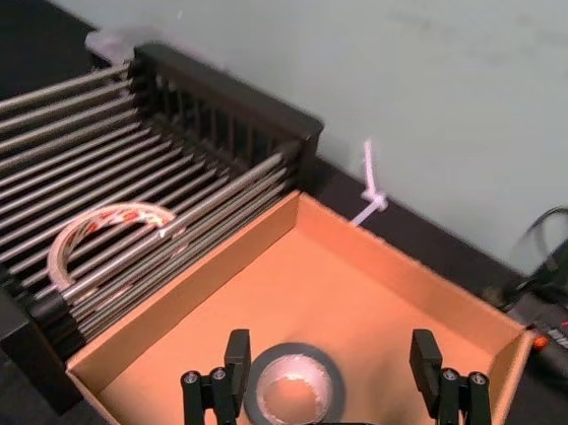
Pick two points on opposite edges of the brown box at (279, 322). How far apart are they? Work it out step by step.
Physical size ≈ 24.2 cm
Opposite edges: (104, 333), (494, 309)
Size in the image = √((494 - 104)² + (333 - 309)²) = 391 px
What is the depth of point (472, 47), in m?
0.29
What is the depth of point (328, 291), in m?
0.31
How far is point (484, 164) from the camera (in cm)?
32.8
